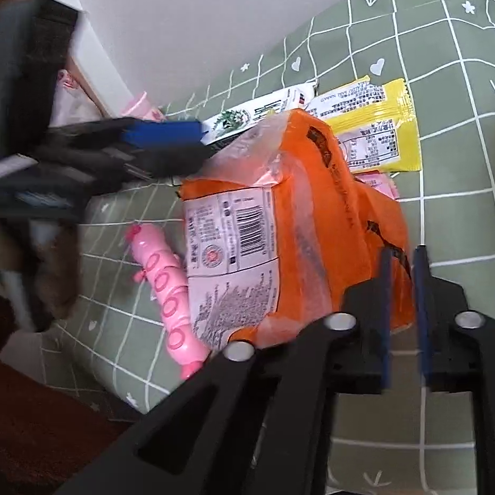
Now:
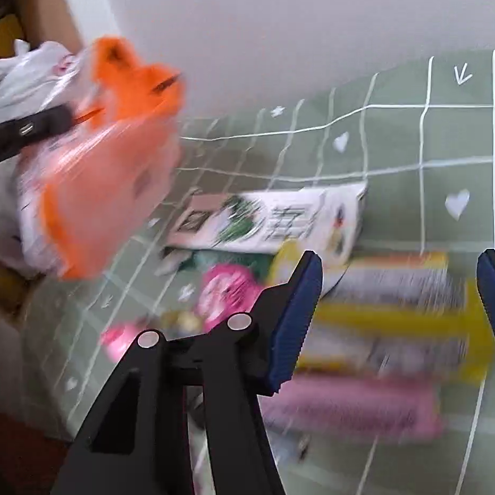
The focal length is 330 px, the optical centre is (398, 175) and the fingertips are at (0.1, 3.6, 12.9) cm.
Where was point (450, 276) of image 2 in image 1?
[372, 85]
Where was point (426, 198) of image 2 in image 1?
[357, 70]
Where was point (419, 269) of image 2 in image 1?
[351, 87]
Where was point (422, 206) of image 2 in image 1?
[356, 75]
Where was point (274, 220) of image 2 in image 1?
[257, 115]
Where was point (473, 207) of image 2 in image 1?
[388, 65]
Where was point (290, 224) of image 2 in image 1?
[268, 112]
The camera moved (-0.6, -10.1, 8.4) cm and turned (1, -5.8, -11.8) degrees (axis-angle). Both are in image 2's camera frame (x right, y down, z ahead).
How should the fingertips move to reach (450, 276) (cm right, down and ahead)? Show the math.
Same point in image 1: (372, 85)
Lens distortion: small
With the camera's turn undone = (372, 85) rotated by (-1, 5.8, 11.8) degrees = (424, 91)
Disparity in y = 91 - 276 = -185 px
Pixels from centre = 91 - 175 = -84 px
Depth = (focal length * move down - pixels from centre * move ahead) / disparity = (330 * (-10.1) - (-84) * 8.4) / (-185) = (-3333 - (-705.6)) / (-185) = -2627.4 / (-185) = 14.2 cm
Right of the camera ≈ 2.3 cm
Down from the camera ≈ 4.5 cm
Offset = (right, down, depth) - fingertips = (2.3, 4.5, 14.2) - (0.1, 3.6, 12.9) = (2.2, 0.9, 1.3) cm
Would the fingertips close on that exact spot? maybe
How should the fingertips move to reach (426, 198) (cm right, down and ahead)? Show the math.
Same point in image 1: (357, 70)
Lens distortion: small
With the camera's turn undone = (357, 70) rotated by (-1, 5.8, 11.8) degrees = (412, 74)
Disparity in y = 74 - 198 = -124 px
Pixels from centre = 74 - 175 = -101 px
Depth = (focal length * move down - pixels from centre * move ahead) / disparity = (330 * (-10.1) - (-101) * 8.4) / (-124) = (-3333 - (-848.4)) / (-124) = -2484.6 / (-124) = 20.0 cm
Right of the camera = (x - centre x) * depth / focal length = (426 - 398) * 20.0 / 330 = 1.7 cm
Down from the camera = (y - centre y) * depth / focal length = (198 - 175) * 20.0 / 330 = 1.4 cm
Offset = (right, down, depth) - fingertips = (1.7, 1.4, 20.0) - (0.1, 3.6, 12.9) = (1.6, -2.2, 7.1) cm
Would the fingertips close on that exact spot? no
